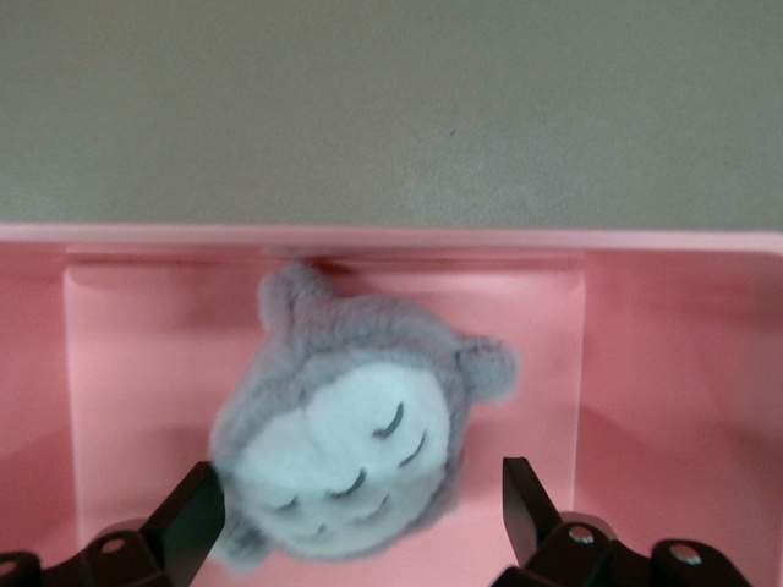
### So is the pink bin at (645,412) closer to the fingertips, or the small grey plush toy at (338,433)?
small grey plush toy

